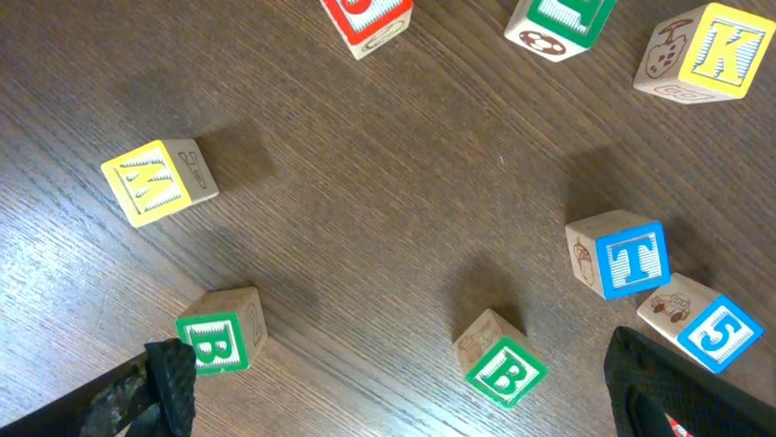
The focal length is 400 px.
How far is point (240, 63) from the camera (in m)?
0.187
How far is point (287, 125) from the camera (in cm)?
19.3
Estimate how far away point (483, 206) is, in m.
0.201
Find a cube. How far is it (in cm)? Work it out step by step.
Pixel: (160, 177)
Edges: (144, 145), (174, 211)
Size in pixels = sqrt((174 - 144)^2 + (211 - 145)^2) = 72 px
Actual size ≈ 3.0 cm
Distance = focal length * actual size / size in pixels = 400 * 3.0 / 72 = 16.7 cm
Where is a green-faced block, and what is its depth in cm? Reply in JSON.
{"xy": [505, 372], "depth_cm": 18.6}
